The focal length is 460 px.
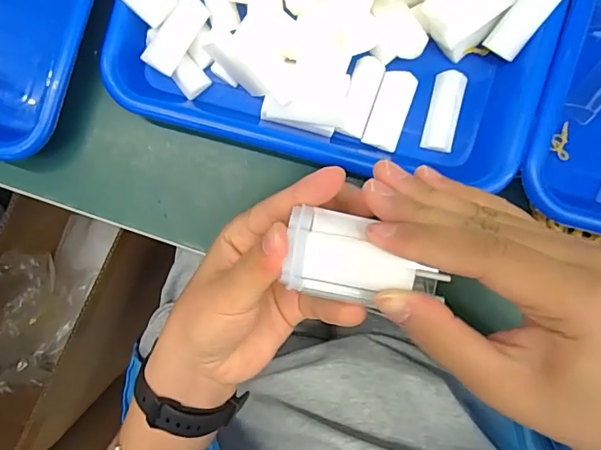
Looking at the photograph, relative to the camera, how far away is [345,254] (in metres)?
0.196

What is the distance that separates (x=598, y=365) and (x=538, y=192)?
0.124 m

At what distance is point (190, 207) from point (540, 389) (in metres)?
0.211

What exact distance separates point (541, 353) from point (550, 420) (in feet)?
0.102

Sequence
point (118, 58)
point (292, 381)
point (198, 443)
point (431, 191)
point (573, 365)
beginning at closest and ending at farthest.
point (573, 365) → point (431, 191) → point (118, 58) → point (198, 443) → point (292, 381)

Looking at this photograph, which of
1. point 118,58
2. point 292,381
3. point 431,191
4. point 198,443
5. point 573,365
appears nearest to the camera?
point 573,365

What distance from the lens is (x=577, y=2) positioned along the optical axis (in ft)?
0.888

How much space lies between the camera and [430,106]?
0.289 metres

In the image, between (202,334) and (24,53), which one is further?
(24,53)

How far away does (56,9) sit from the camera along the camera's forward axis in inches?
11.15

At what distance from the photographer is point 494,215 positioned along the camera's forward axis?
20.3cm

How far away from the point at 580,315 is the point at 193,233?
0.211 meters

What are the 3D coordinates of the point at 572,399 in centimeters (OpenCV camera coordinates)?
(9.8, 6.3, 18.4)

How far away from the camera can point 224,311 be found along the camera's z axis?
22.3 centimetres

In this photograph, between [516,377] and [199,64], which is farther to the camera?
[199,64]

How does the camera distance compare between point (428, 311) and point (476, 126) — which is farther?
point (476, 126)

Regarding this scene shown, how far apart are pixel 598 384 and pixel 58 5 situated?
13.76 inches

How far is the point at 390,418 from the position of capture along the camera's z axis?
14.29 inches

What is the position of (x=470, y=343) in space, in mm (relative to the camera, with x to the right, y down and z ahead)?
(65, 46, 189)

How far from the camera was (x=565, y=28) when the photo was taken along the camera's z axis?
0.892 feet

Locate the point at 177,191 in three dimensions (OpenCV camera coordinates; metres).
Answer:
(-0.083, -0.023, 0.299)

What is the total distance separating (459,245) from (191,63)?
7.48 inches

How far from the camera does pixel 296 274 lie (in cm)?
19.5
